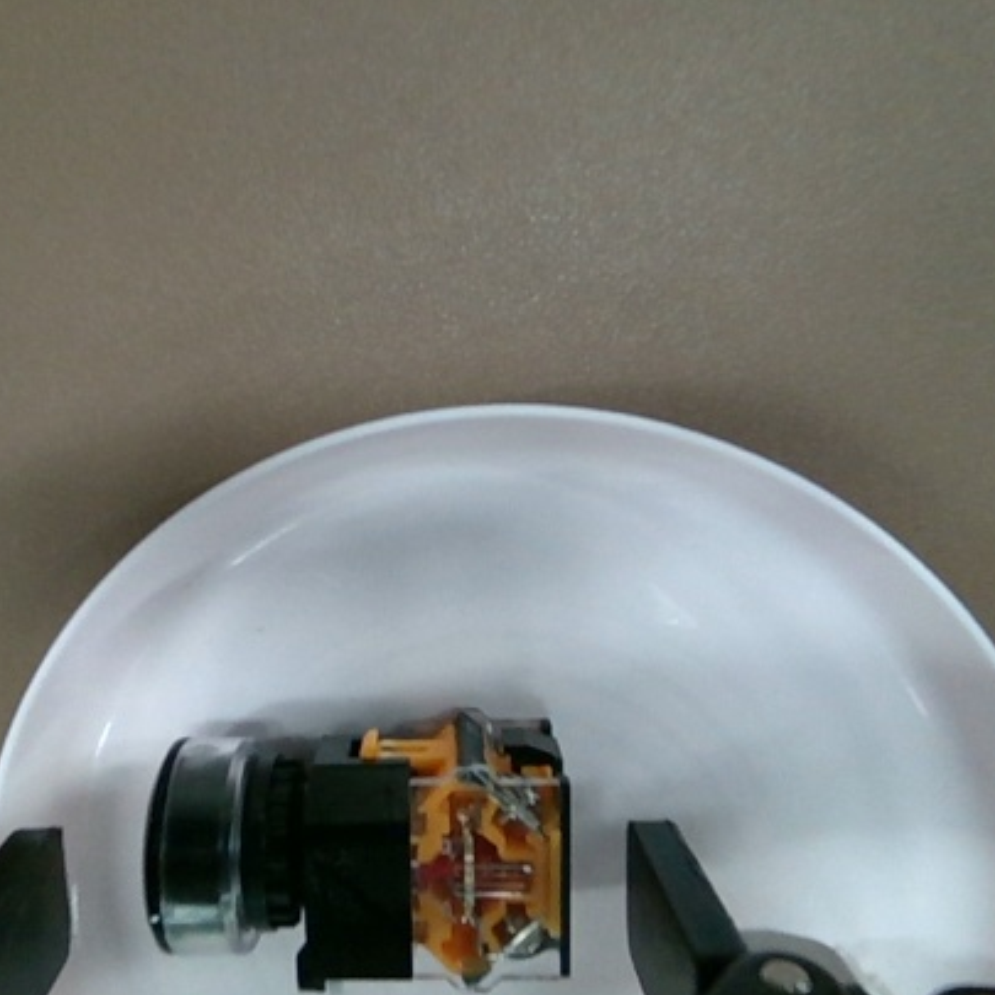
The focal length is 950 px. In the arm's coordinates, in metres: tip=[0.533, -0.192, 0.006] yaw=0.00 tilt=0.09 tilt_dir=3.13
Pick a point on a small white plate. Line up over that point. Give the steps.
Small white plate: pixel (750, 669)
Spot straight below the gripper: (345, 841)
Offset right in the picture ≈ 0.070 m
Offset up in the picture ≈ 0.028 m
Picture right, in the arm's axes = (cos(yaw), sin(yaw)) = (cos(0.00), sin(0.00)) = (1.000, 0.000)
Picture up, in the arm's axes = (-sin(yaw), cos(yaw)) = (0.000, 1.000)
Move = offset right × picture right + offset up × picture up = 0.070 × (1.000, 0.000) + 0.028 × (0.000, 1.000) = (0.070, 0.028) m
New position = tip + move = (0.533, -0.192) + (0.070, 0.028) = (0.603, -0.164) m
Length of the move = √(0.070² + 0.028²) = 0.075 m
Lined up already (within 0.02 m)? 0.075 ≥ 0.02, so no
